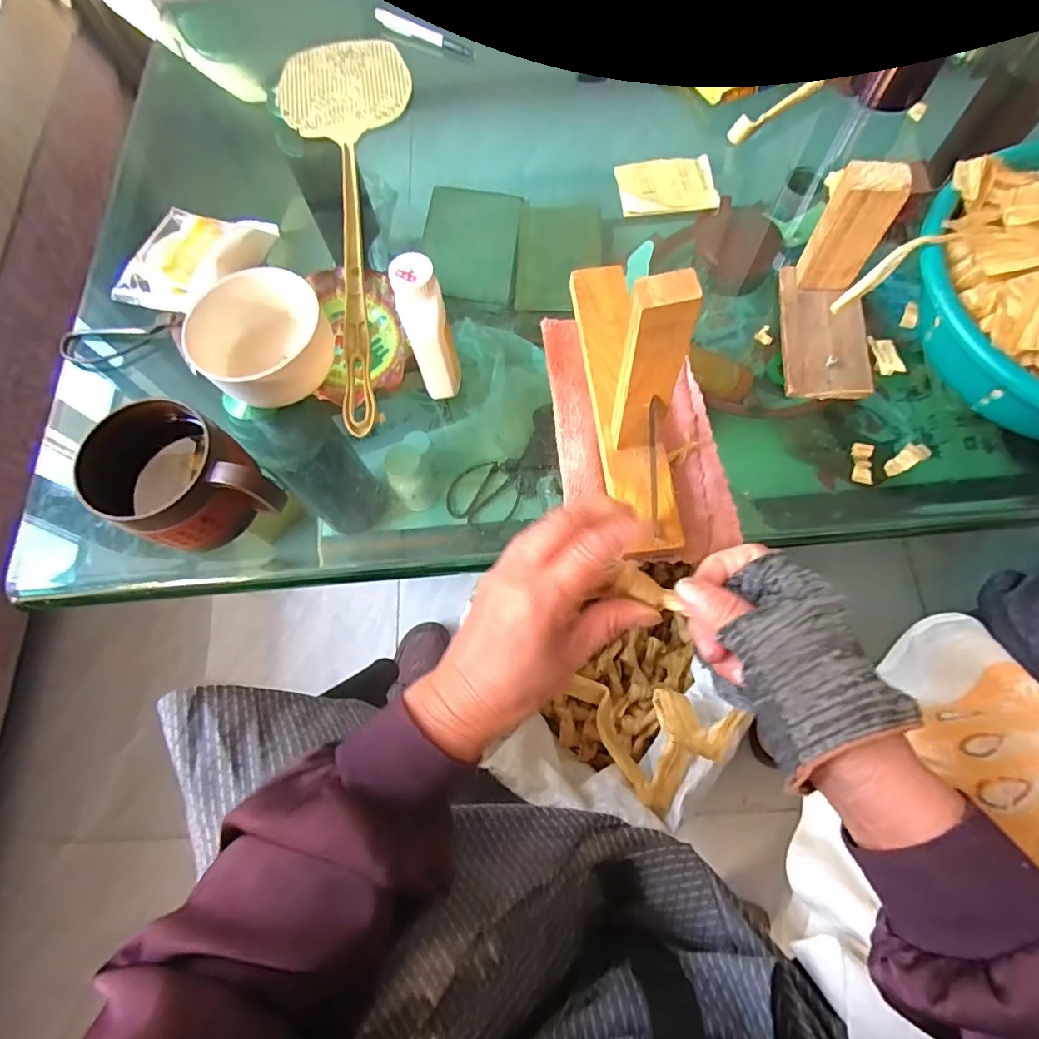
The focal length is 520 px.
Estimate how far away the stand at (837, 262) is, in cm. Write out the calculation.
Edge pixels: (860, 160), (812, 400)
True span ~ 18.8 cm
Span in the image = sqrt((860 - 812)**2 + (400 - 160)**2) = 245 px
Distance from the camera = focal length * true span / span in the image = 520 * 18.8 / 245 = 39.9 cm
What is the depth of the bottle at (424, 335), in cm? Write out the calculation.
Edge pixels: (405, 252), (442, 400)
True span ~ 11.6 cm
Span in the image = sqrt((442 - 405)**2 + (400 - 252)**2) = 153 px
Distance from the camera = focal length * true span / span in the image = 520 * 11.6 / 153 = 39.4 cm
